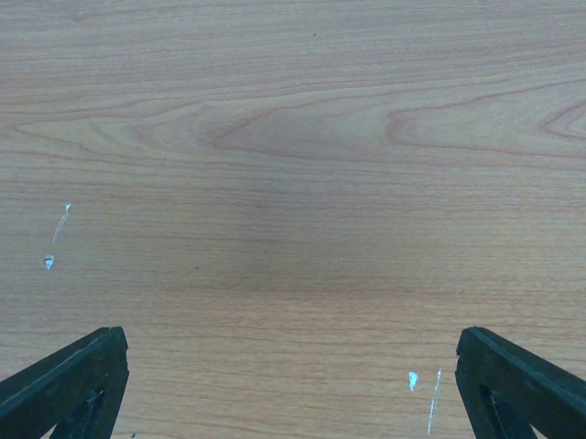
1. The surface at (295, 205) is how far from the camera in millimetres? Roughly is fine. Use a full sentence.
The camera sees the surface at (295, 205) at a depth of 205 millimeters.
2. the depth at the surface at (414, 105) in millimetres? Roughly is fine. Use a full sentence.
The surface at (414, 105) is at a depth of 222 millimeters.
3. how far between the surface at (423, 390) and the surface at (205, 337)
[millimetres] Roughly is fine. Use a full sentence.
A string stretched from the surface at (423, 390) to the surface at (205, 337) would measure 111 millimeters.
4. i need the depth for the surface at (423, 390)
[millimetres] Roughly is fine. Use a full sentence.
The camera sees the surface at (423, 390) at a depth of 171 millimeters.
